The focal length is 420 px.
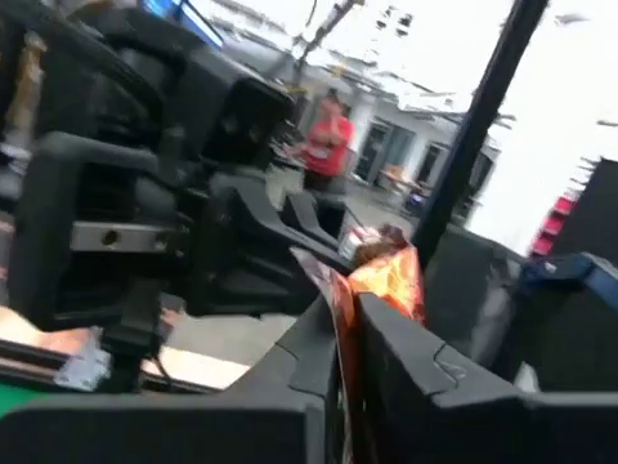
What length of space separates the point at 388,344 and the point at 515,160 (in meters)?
5.037

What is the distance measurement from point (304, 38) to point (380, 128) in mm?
1404

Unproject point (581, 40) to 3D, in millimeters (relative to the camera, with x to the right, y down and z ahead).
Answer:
(2720, -1908, 4132)

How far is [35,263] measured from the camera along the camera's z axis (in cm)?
12.4

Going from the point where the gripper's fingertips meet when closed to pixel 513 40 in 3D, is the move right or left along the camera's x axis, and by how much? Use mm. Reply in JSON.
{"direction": "right", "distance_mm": 251}

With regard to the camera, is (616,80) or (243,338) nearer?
(243,338)

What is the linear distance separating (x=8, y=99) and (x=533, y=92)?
15.707 ft

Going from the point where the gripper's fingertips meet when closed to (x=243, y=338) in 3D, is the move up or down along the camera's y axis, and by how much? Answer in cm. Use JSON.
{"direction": "down", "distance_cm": 62.5}

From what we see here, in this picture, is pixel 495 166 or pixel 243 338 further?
pixel 495 166

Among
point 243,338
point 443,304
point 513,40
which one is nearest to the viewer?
point 513,40

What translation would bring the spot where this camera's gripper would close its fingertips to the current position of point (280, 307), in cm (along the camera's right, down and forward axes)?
(-2.2, 1.0, 6.0)

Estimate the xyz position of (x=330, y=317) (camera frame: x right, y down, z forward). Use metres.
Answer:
(0.005, 0.018, 0.088)

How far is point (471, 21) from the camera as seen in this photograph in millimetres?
4643

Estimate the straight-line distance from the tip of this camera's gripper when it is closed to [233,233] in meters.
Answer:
0.077

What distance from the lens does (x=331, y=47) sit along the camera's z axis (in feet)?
15.795

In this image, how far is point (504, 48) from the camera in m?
0.534

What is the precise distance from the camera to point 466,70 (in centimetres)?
479.4

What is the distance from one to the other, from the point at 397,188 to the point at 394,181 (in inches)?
4.24

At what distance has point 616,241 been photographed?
2306 millimetres

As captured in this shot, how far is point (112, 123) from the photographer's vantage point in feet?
0.750

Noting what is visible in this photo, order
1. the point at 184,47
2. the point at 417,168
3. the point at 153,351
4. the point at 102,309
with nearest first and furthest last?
the point at 102,309
the point at 184,47
the point at 153,351
the point at 417,168

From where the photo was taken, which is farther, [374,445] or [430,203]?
[430,203]

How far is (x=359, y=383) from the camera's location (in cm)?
9.1

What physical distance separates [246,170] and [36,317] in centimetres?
12.3

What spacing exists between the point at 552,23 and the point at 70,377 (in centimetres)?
521.4

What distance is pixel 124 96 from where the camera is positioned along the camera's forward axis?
22.4 cm

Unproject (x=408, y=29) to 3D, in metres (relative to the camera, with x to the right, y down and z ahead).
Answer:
(1.130, -2.295, 4.718)
